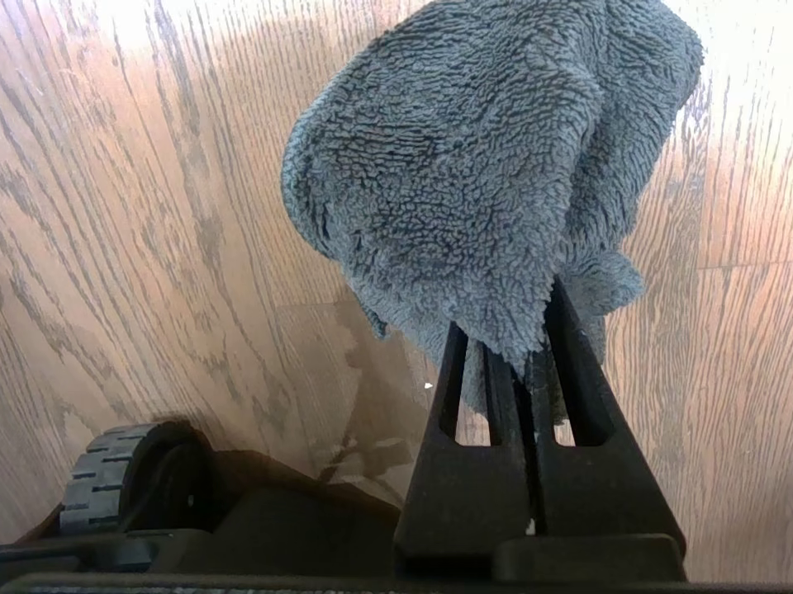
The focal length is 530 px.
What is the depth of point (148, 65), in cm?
40.8
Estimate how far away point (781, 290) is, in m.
0.474
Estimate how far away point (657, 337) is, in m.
0.488
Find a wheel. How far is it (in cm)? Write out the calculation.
Location: (139, 485)
Edges: (70, 481), (211, 472)
Apparent size = sqrt((211 - 70)^2 + (481 - 472)^2) = 141 px
Actual size ≈ 12.8 cm
Distance from the camera = focal length * actual size / apparent size = 530 * 12.8 / 141 = 48.1 cm
